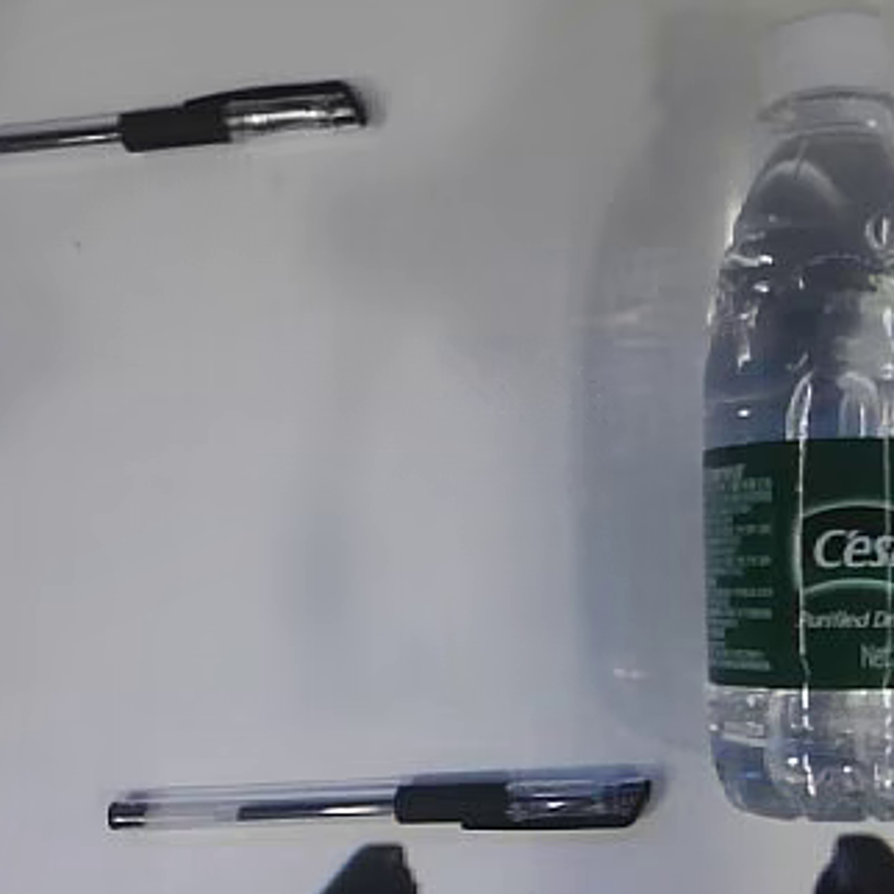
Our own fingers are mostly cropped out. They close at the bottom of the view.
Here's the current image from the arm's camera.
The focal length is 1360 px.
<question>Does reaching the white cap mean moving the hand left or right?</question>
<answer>Right</answer>
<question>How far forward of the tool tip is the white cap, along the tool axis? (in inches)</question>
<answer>~8.7 inches</answer>
